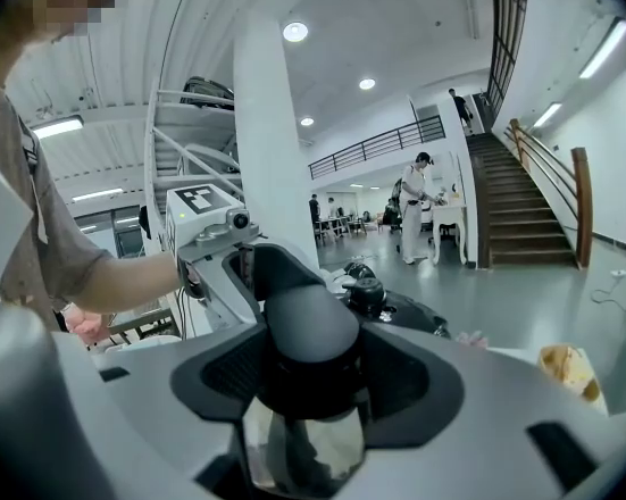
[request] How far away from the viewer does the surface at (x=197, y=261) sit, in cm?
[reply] approximately 14.2 centimetres
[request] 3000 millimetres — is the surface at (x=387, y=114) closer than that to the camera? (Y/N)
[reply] N
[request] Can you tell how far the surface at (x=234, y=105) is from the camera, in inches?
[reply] approximately 28.9 inches
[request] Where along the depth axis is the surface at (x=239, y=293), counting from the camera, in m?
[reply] approximately 0.123 metres
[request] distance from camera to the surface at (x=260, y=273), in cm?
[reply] approximately 18.9 centimetres
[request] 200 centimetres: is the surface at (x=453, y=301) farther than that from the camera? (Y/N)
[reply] N
